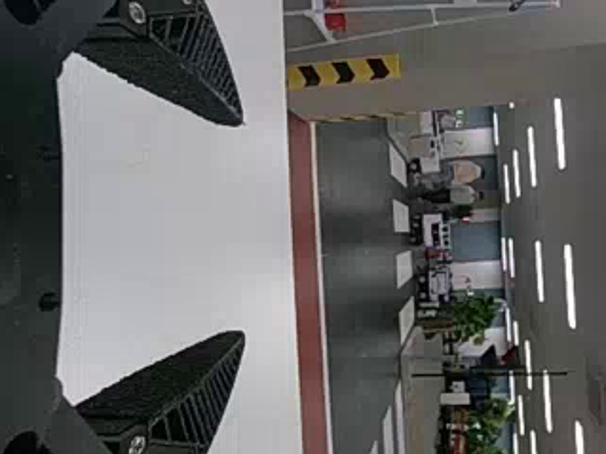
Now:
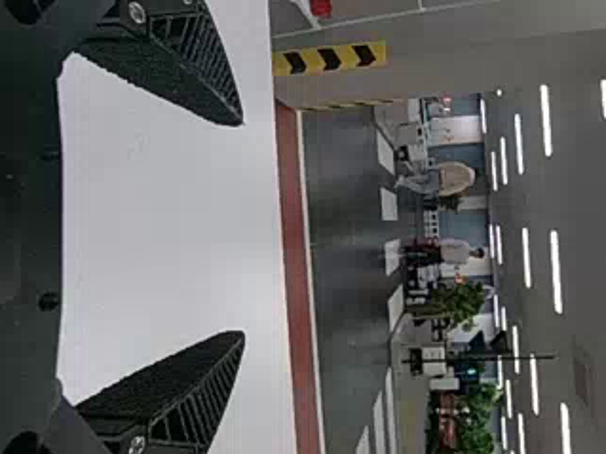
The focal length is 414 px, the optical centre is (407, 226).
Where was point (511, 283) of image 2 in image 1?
[524, 298]
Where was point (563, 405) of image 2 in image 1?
[577, 423]
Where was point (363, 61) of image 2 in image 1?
[377, 74]
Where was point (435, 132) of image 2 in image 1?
[448, 144]
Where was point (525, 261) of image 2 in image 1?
[538, 275]
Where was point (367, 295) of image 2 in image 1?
[378, 306]
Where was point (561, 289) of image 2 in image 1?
[575, 304]
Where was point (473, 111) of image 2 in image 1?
[486, 123]
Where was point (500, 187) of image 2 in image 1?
[513, 200]
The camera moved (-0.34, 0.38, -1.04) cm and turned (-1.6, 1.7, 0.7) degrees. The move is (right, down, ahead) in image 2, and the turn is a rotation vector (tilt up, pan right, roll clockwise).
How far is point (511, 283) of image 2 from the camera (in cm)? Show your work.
Match in image 1: (524, 298)
Lens distortion: small
Corrected for the turn = (524, 298) rotated by (1.6, -1.7, -0.7) degrees = (511, 284)
Disparity in y = 284 - 283 = 1 px, too small to triangulate
Estimated depth ≈ 762.4 cm
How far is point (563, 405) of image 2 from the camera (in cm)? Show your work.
Match in image 1: (577, 423)
Lens distortion: small
Corrected for the turn = (577, 423) rotated by (1.6, -1.7, -0.7) degrees = (563, 405)
Disparity in x = 563 - 563 = 0 px, too small to triangulate
Estimated depth ≈ 624.0 cm
